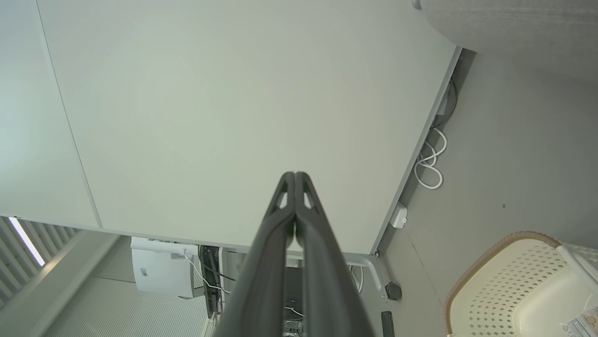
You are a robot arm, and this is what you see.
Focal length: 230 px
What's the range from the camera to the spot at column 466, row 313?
roughly 434 mm
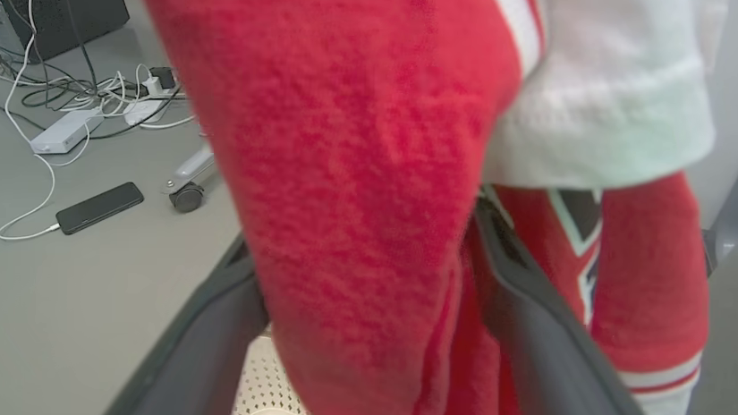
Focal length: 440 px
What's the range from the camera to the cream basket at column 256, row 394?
roughly 539 mm
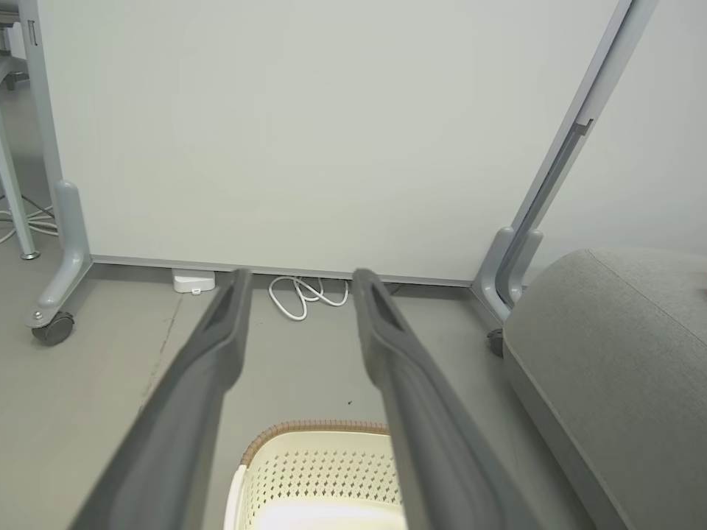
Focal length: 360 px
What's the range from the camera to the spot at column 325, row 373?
roughly 701 mm
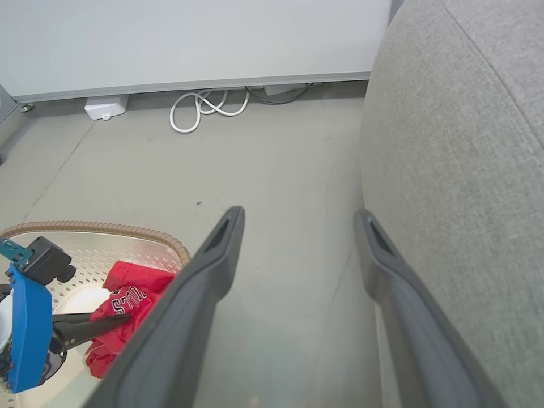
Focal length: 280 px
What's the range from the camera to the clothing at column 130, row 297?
roughly 351 mm
